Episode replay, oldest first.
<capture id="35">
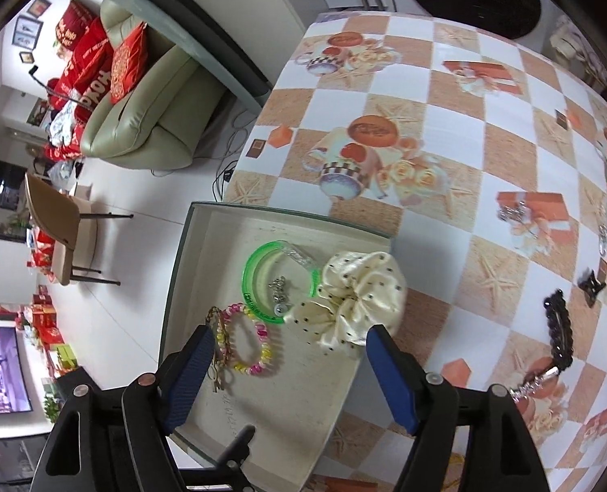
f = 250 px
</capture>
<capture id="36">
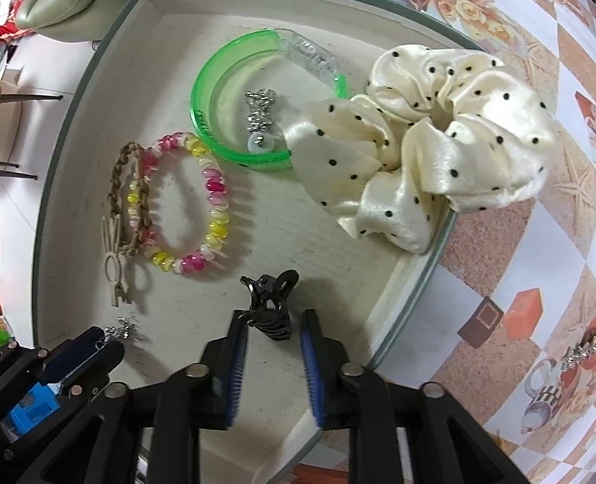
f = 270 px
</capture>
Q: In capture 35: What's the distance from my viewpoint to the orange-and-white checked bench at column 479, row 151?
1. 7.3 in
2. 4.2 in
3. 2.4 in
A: 1. 7.3 in
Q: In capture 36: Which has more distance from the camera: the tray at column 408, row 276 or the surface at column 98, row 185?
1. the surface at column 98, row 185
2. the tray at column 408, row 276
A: 1. the surface at column 98, row 185
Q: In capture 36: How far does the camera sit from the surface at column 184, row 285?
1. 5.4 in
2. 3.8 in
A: 1. 5.4 in
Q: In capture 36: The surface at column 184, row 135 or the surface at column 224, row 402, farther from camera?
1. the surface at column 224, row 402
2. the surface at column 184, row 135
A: 2. the surface at column 184, row 135
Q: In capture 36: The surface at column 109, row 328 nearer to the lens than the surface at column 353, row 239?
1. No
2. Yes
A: 1. No
